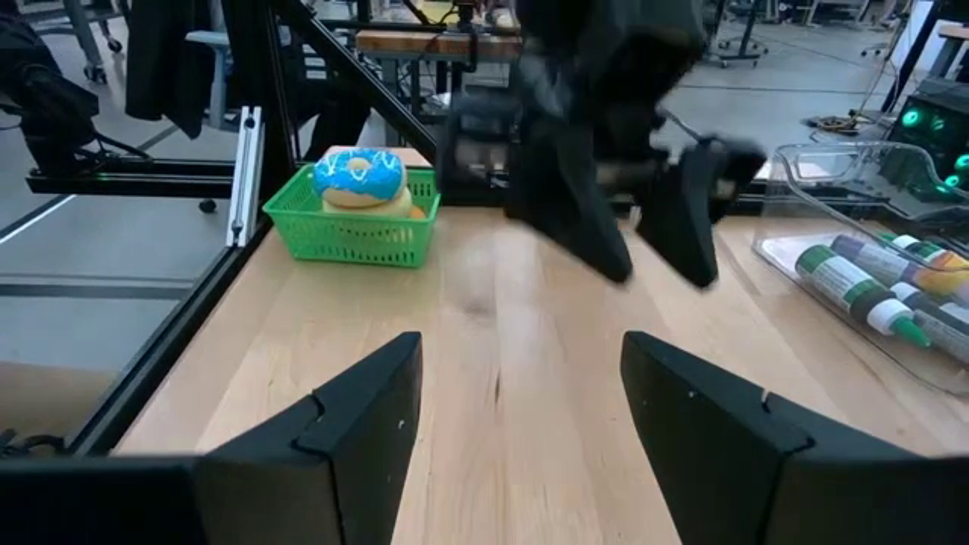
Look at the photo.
Q: Report the distance the bottle near 845,285 lies ahead of the fingertips along the gripper's heading. Answer in a sentence.
A: Moving straight along its axis, the tool tip reaches the level of the bottle near 845,285 after 28.0 cm.
Q: from the fingertips, is the basket near 324,236 under 60 cm away
A: Yes.
Q: how far left or right do the fingers have to go to be in line with the bottle near 845,285
Answer in a sentence.
A: Laterally, the bottle near 845,285 lies away from the gripper tips by 29.1 cm right.
